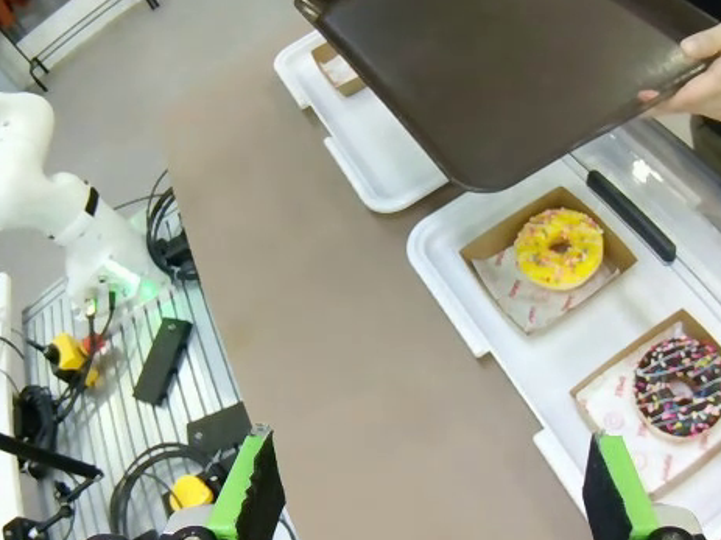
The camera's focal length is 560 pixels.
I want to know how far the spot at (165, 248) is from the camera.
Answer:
About 100.0cm
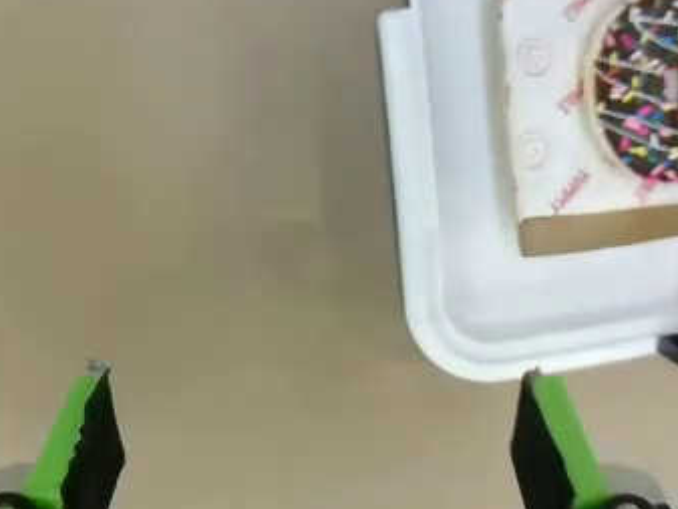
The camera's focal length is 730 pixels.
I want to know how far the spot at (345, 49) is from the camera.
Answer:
About 33.3cm
